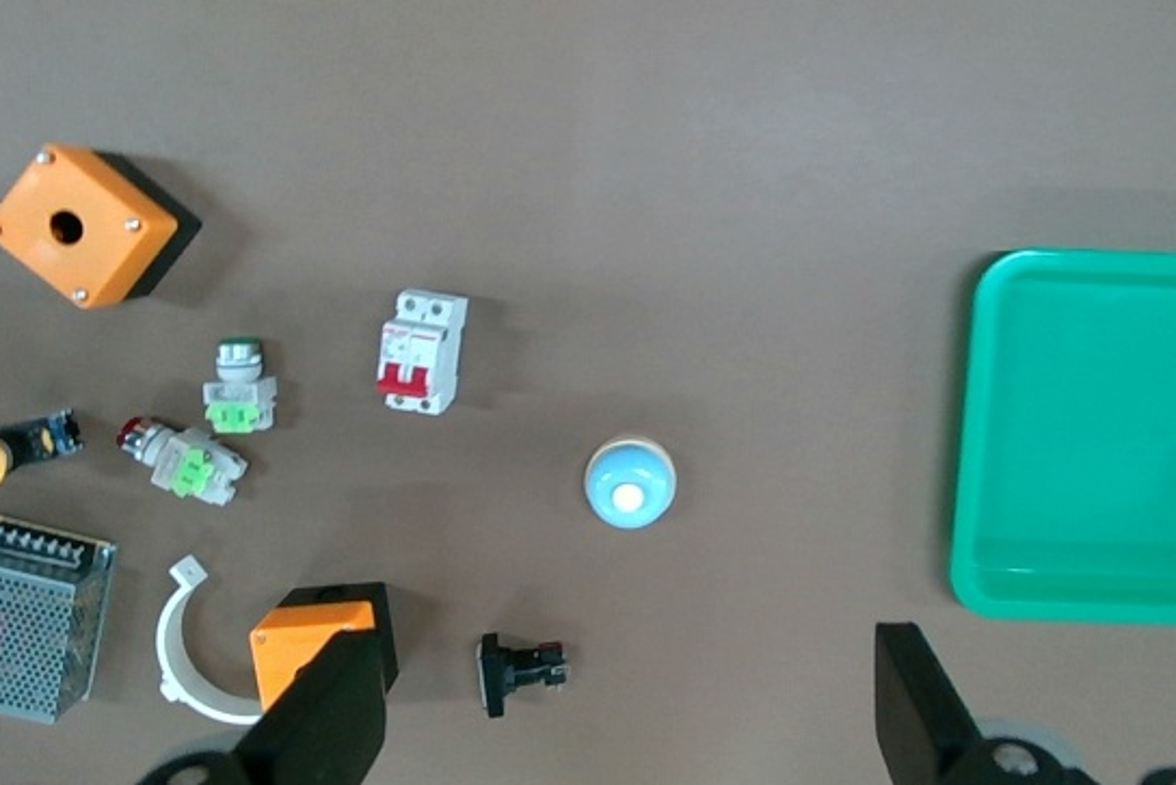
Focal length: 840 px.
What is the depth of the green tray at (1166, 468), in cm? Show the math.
Physical size ~ 26.4 cm
Edges: (1159, 621), (1173, 256)
Size in pixels = sqrt((1173 - 1159)**2 + (621 - 256)**2) = 365 px
Distance = focal length * physical size / size in pixels = 840 * 26.4 / 365 = 60.8 cm
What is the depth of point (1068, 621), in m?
0.628
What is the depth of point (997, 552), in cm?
61.9
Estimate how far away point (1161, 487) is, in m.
0.611
